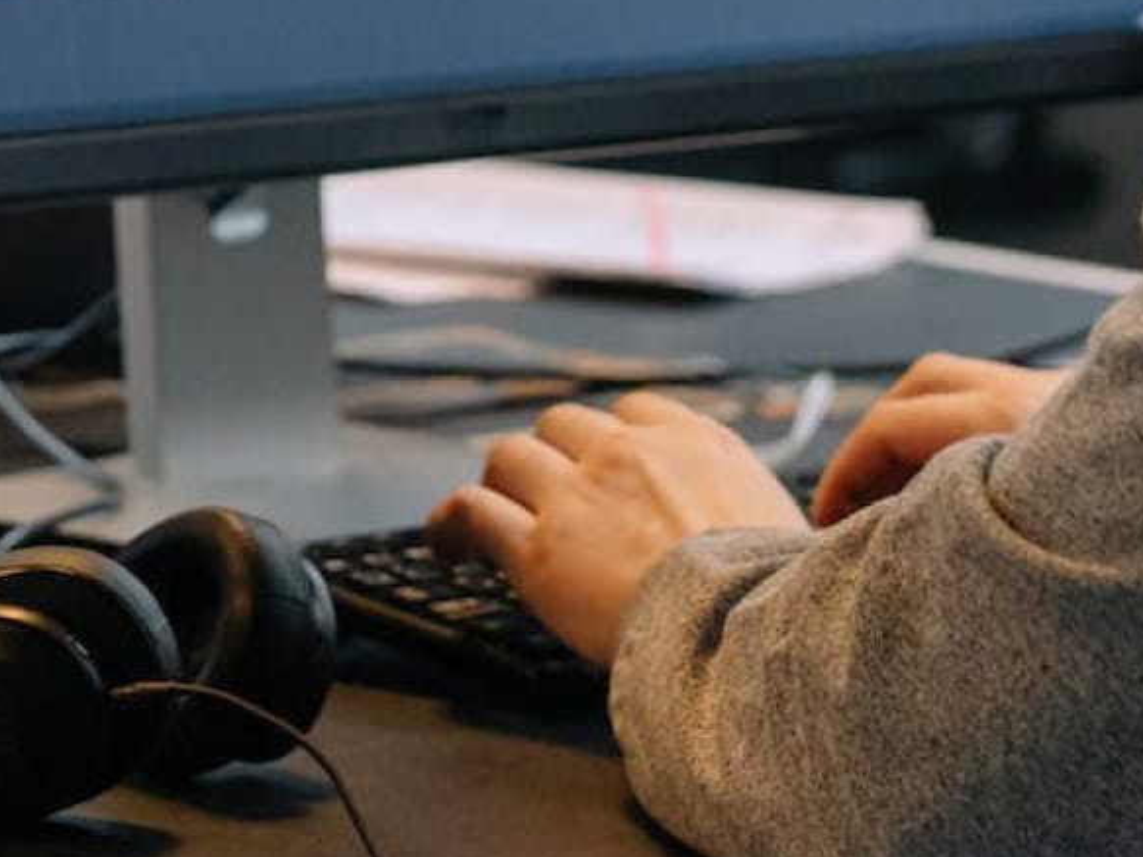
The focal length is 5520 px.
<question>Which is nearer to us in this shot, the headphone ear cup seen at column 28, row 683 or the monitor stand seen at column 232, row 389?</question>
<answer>It looks like the headphone ear cup is nearer.</answer>
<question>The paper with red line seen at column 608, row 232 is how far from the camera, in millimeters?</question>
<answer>2531mm.</answer>
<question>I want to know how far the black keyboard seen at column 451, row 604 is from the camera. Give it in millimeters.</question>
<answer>That's 1724mm.</answer>
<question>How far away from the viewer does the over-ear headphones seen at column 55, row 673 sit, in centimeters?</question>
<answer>About 154.3cm from the camera.</answer>
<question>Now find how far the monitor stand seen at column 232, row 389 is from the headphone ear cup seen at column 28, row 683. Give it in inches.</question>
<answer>About 16.2in apart.</answer>
